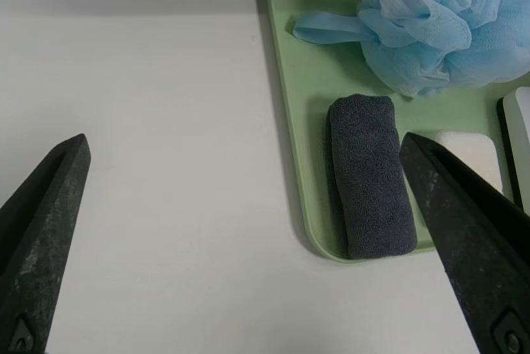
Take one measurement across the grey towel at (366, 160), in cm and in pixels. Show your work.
Actual size ≈ 12.5 cm
Edges: (355, 94), (384, 256)
Size in the image = sqrt((384 - 355)^2 + (256 - 94)^2) = 165 px
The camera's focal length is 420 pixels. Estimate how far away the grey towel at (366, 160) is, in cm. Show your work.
Depth = focal length * actual size / size in the image = 420 * 12.5 / 165 = 31.8 cm
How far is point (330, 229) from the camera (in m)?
0.340
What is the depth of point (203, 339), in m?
0.304
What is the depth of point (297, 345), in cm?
31.7
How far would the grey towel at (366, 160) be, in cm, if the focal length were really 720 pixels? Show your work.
Depth = focal length * actual size / size in the image = 720 * 12.5 / 165 = 54.5 cm
